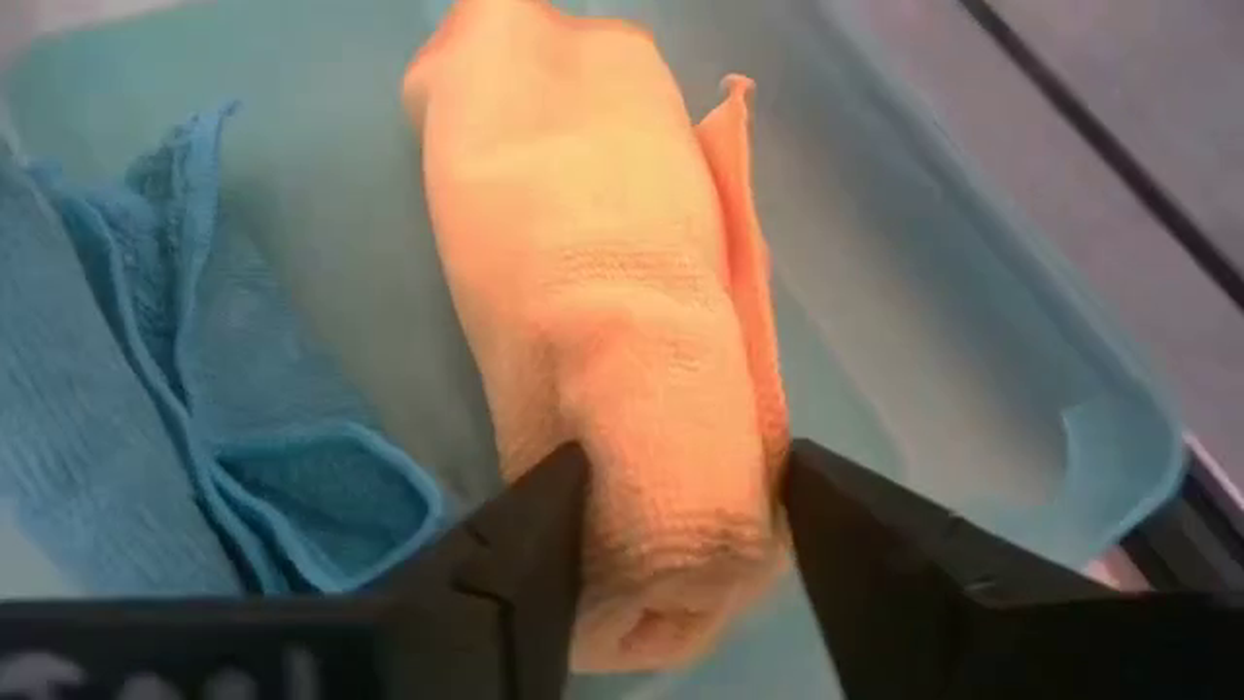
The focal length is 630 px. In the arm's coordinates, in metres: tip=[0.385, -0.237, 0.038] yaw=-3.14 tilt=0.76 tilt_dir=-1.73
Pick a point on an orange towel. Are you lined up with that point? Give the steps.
Orange towel: pixel (605, 350)
Going straight down, the gripper lands at: (685, 460)
Offset right in the picture: about -0.015 m
Offset up in the picture: about 0.015 m
Picture right, in the arm's axes = (cos(yaw), sin(yaw)) = (cos(-3.14), sin(-3.14)) = (-1.000, -0.002)
Picture up, in the arm's axes = (-sin(yaw), cos(yaw)) = (0.002, -1.000)
Move = offset right * picture right + offset up * picture up = -0.015 * (-1.000, -0.002) + 0.015 * (0.002, -1.000) = (0.015, -0.015) m
Goal = tip + move = (0.385, -0.237) + (0.015, -0.015) = (0.400, -0.252) m
Distance to move = sqrt(0.015^2 + (-0.015)^2) = 0.021 m
Lined up (within 0.02 m)? 0.021 >= 0.02, so no
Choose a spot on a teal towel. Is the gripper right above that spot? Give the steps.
Teal towel: pixel (185, 389)
Going straight down, the gripper lands at: (685, 460)
Offset right in the picture: about -0.098 m
Offset up in the picture: about 0.017 m
Picture right, in the arm's axes = (cos(yaw), sin(yaw)) = (cos(-3.14), sin(-3.14)) = (-1.000, -0.002)
Picture up, in the arm's axes = (-sin(yaw), cos(yaw)) = (0.002, -1.000)
Move = offset right * picture right + offset up * picture up = -0.098 * (-1.000, -0.002) + 0.017 * (0.002, -1.000) = (0.098, -0.017) m
Goal = tip + move = (0.385, -0.237) + (0.098, -0.017) = (0.483, -0.254) m
Distance to move = sqrt(0.098^2 + (-0.017)^2) = 0.099 m
Lined up (within 0.02 m)? 0.099 >= 0.02, so no
